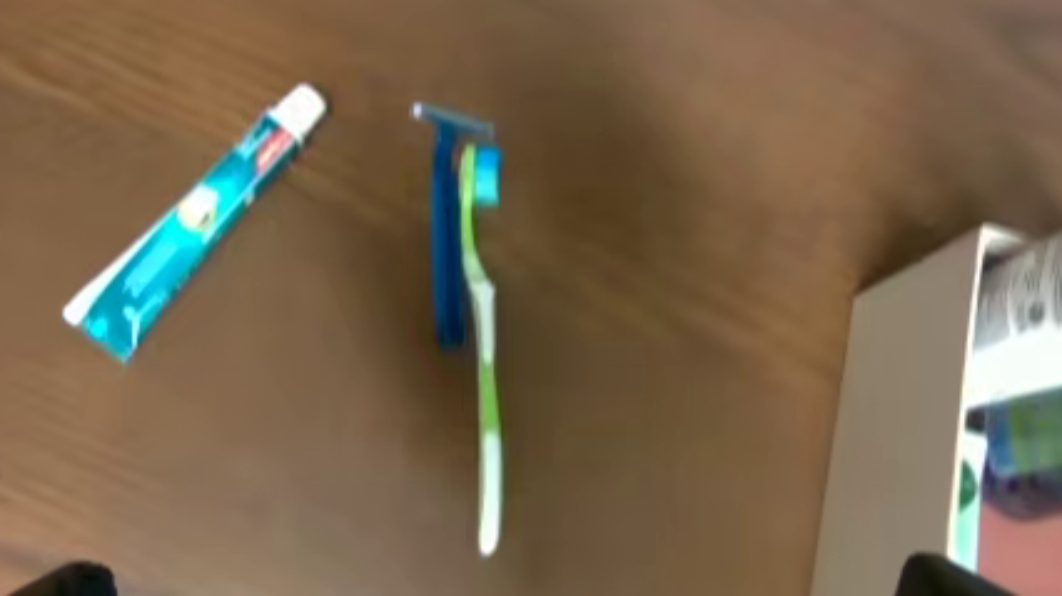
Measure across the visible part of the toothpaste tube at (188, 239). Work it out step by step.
Real size ≈ 14.6 cm
Opposite edges: (92, 336), (325, 103)
Apparent size = √((325 - 92)² + (336 - 103)²) = 330 px
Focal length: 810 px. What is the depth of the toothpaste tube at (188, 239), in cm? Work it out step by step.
Distance from the camera = focal length · real size / apparent size = 810 · 14.6 / 330 = 35.8 cm
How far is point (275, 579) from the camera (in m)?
0.33
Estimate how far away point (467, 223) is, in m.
0.38
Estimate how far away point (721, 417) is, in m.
0.37
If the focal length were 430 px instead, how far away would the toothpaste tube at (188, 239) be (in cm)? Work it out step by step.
Distance from the camera = focal length · real size / apparent size = 430 · 14.6 / 330 = 19.0 cm
